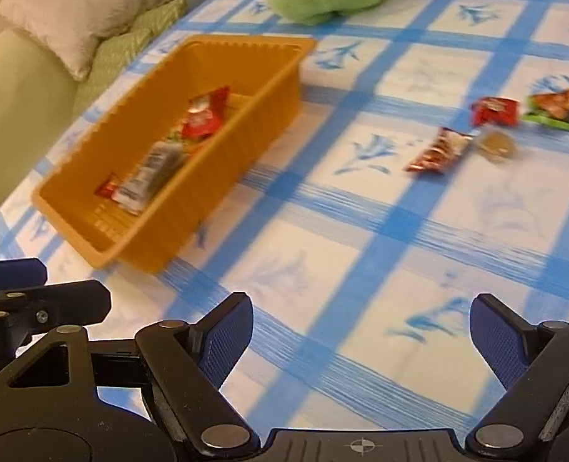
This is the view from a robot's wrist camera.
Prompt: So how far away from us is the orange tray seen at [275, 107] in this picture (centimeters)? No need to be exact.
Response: ~40 centimeters

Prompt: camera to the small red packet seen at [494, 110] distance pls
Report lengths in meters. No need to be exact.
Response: ~0.31 meters

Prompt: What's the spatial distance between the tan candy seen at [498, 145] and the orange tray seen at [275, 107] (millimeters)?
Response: ~195 millimeters

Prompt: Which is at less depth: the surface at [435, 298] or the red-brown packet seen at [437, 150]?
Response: the surface at [435, 298]

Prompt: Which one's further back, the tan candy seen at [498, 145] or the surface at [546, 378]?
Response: the tan candy seen at [498, 145]

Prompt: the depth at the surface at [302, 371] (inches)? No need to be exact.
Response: ~11 inches

